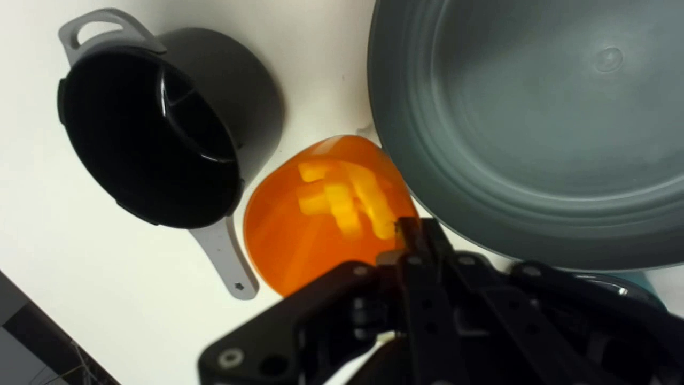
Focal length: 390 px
Input: i need the depth for the spot at pixel x=526, y=159
1. 0.165 metres
2. 0.255 metres
Output: 2
Input: How far does the camera sit from the spot at pixel x=494, y=110?
1. 0.243 metres
2. 0.158 metres
Output: 1
Input: Can you see whether the spot at pixel x=494, y=150 or the spot at pixel x=67, y=298 is farther from the camera?
1. the spot at pixel x=494, y=150
2. the spot at pixel x=67, y=298
Output: 2
Input: In this picture, how far from the camera is the spot at pixel x=322, y=85?
1. 0.261 metres
2. 0.162 metres
Output: 1
